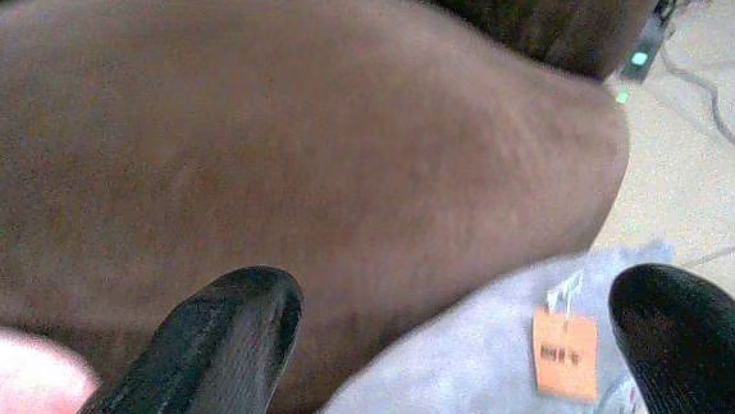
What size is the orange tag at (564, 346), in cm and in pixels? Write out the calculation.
Actual size ≈ 4.9 cm
Endpoints: (564, 315), (564, 396)
Size in the image = 396 − 315 = 81 px
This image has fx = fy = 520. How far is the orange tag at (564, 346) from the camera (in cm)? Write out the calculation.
Depth = focal length × actual size / size in the image = 520 × 4.9 / 81 = 31.5 cm
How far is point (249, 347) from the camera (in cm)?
7.8
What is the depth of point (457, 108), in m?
0.45
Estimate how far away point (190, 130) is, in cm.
37.6
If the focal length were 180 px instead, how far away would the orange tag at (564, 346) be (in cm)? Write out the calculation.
Depth = focal length × actual size / size in the image = 180 × 4.9 / 81 = 10.9 cm
